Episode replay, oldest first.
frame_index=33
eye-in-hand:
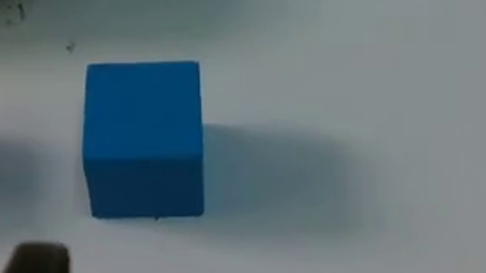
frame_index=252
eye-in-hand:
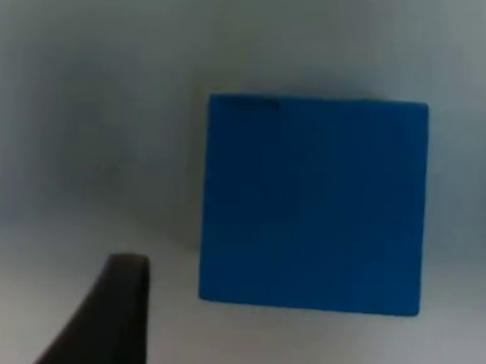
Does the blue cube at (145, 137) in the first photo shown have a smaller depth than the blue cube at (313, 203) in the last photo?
No
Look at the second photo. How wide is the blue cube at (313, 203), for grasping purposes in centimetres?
4.9
